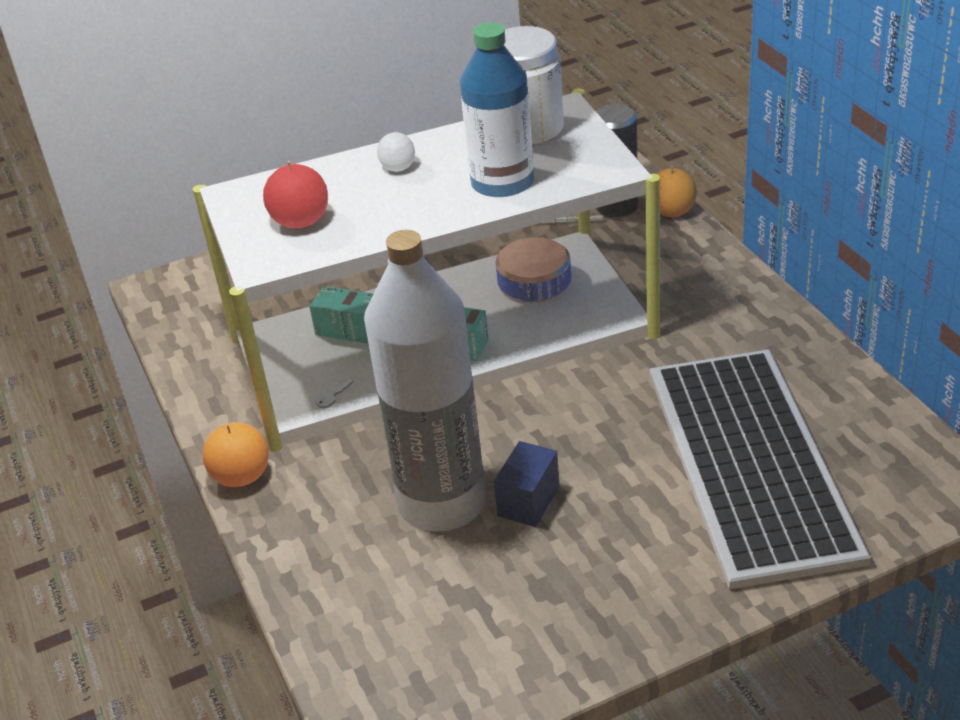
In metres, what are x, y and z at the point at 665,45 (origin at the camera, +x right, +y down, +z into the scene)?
(0.523, -0.886, 3.919)

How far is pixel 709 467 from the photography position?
1344 mm

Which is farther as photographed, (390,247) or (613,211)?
(613,211)

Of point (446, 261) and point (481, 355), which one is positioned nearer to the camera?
point (481, 355)

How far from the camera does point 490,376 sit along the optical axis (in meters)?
1.49

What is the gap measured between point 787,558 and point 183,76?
1091mm

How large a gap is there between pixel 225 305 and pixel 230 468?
251 millimetres

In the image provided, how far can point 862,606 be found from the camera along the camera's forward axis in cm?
219.9

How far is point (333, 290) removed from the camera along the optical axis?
1545 mm

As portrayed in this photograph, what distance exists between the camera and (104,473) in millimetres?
2764

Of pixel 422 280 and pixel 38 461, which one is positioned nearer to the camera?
pixel 422 280

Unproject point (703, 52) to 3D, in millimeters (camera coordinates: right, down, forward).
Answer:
(622, -856, 3869)

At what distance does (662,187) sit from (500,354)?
327 mm

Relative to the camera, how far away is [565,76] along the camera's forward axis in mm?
3832

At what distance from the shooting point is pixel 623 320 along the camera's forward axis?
1.53m

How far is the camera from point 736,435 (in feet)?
4.51

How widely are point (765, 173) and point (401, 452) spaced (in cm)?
95.8

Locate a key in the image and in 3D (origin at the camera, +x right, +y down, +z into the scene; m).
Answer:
[330, 397], at (-0.157, 0.039, 1.465)
